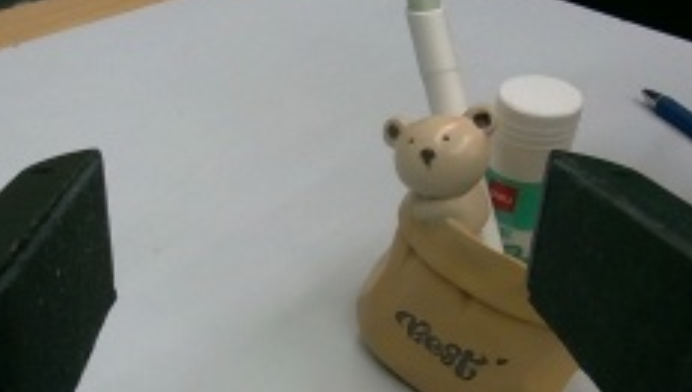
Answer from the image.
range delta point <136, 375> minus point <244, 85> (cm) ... -18
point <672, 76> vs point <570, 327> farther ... point <672, 76>
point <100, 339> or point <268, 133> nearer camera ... point <100, 339>
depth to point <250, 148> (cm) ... 35
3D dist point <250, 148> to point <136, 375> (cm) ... 16
